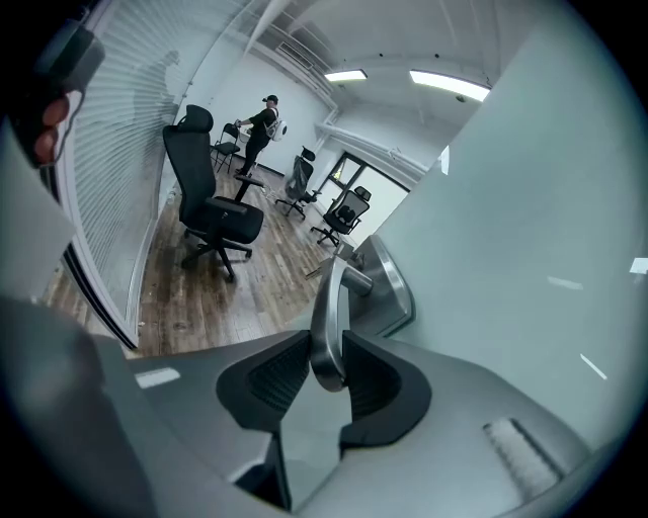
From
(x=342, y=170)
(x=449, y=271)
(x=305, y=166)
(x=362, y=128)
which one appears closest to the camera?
(x=449, y=271)

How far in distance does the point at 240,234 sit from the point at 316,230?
5.583 ft

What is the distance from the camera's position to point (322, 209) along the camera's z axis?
3548mm

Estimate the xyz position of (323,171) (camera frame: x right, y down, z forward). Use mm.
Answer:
(-67, -2045, 3475)

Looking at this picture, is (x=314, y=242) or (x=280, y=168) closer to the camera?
(x=314, y=242)

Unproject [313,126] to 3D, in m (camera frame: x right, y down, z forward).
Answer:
(-0.321, -3.188, 3.146)

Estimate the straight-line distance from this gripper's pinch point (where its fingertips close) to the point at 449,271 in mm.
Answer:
124

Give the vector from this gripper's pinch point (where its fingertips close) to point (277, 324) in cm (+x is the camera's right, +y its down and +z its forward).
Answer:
(-37.6, 50.1, 101.2)

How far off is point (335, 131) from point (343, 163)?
2.670ft

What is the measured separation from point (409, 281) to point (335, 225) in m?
2.250

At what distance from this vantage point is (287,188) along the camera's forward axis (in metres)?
2.289

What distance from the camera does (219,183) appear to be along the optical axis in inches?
75.10

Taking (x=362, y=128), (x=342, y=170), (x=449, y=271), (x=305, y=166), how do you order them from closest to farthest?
(x=449, y=271)
(x=305, y=166)
(x=362, y=128)
(x=342, y=170)

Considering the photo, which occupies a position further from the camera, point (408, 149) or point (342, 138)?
point (342, 138)

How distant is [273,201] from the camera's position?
2506 mm

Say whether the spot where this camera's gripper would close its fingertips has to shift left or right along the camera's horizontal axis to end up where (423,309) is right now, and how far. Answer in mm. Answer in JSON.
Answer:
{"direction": "right", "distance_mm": 95}

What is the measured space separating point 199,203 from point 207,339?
35.77 inches

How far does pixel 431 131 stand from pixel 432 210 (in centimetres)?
320.8

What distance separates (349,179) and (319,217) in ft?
3.872

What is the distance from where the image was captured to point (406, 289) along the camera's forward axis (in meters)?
0.131

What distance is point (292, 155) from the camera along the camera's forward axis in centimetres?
340.0

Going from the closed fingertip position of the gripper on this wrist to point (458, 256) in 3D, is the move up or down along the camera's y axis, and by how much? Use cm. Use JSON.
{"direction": "up", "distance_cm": 5.1}

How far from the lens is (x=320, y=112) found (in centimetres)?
294.8

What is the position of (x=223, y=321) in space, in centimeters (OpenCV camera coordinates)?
(-70.7, 45.9, 88.4)

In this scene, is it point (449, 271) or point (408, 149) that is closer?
point (449, 271)

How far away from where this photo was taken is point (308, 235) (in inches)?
94.77

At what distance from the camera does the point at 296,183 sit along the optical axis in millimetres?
2197
